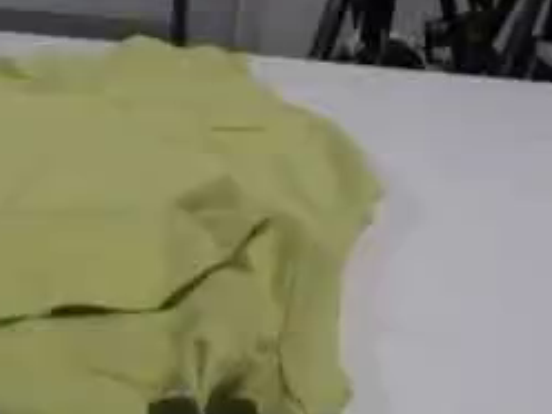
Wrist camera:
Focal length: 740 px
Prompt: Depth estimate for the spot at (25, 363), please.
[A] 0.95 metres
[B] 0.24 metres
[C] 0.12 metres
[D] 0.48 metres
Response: B

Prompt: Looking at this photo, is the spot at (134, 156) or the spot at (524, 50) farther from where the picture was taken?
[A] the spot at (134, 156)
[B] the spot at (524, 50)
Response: B

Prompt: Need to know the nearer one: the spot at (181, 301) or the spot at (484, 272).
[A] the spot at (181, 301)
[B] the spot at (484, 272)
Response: A

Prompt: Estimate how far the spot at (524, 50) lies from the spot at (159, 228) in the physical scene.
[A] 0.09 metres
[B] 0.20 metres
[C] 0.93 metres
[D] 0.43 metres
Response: C

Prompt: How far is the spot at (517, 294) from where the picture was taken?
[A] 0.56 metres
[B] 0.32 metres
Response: B

